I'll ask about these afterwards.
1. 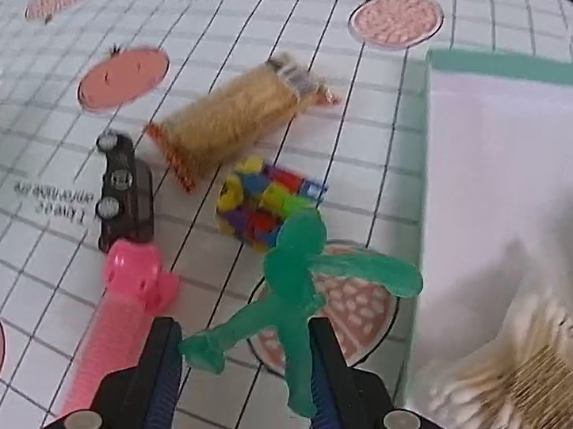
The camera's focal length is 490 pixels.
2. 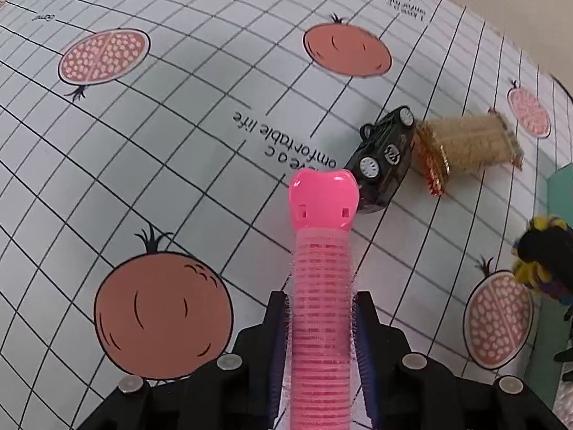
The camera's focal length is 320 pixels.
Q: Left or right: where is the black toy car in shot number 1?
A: left
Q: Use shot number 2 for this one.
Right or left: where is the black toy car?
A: right
